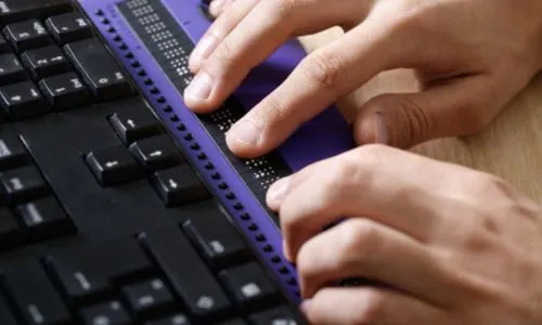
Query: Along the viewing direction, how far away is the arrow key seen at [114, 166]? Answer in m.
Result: 0.424 metres.
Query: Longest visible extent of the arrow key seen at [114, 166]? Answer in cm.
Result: 1.8 centimetres.
